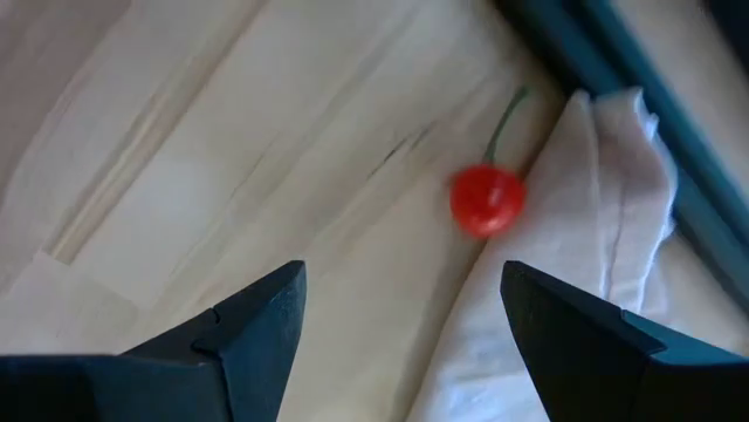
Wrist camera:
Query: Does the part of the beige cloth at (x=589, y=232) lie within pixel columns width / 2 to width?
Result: Yes.
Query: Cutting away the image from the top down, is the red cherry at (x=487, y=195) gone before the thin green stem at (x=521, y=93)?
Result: No.
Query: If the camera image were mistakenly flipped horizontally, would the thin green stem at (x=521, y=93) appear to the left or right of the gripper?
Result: Left.
